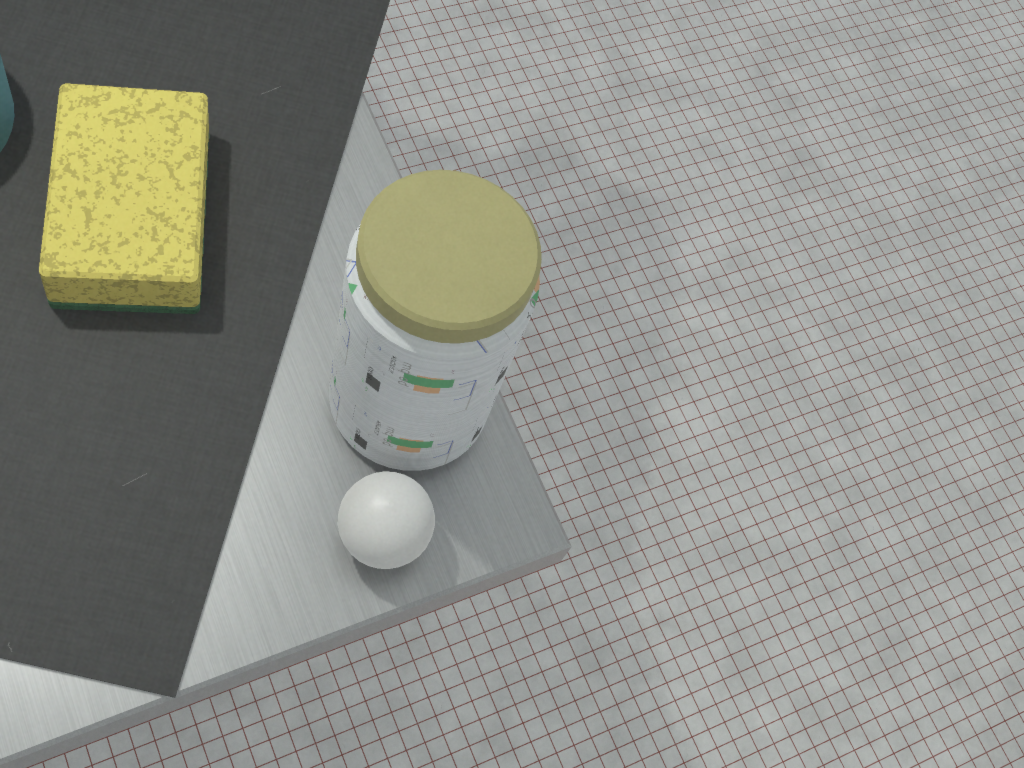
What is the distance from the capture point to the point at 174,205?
1.921 feet

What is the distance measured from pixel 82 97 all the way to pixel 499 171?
109.7 cm

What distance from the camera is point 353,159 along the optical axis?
65.7cm

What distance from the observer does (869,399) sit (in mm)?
1630

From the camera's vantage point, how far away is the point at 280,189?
25.17 inches

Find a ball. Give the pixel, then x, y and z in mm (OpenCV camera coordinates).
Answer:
(386, 520), at (-53, 58, 534)

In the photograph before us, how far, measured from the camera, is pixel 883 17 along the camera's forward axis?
6.315 ft

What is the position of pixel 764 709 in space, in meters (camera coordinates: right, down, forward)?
(0.287, 0.370, 1.429)

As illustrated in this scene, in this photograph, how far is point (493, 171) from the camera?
65.73 inches

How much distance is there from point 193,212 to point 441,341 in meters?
0.179

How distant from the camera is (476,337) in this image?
18.60 inches

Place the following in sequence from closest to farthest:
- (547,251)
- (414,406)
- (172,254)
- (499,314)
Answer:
1. (499,314)
2. (414,406)
3. (172,254)
4. (547,251)

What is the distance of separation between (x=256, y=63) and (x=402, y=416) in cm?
24.8

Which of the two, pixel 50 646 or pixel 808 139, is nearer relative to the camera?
pixel 50 646

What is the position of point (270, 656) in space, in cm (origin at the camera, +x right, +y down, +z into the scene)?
(-10.4, 11.8, 54.3)

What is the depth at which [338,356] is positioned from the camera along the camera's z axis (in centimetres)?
53.8

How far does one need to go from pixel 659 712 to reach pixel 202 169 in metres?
0.984

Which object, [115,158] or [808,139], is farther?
[808,139]
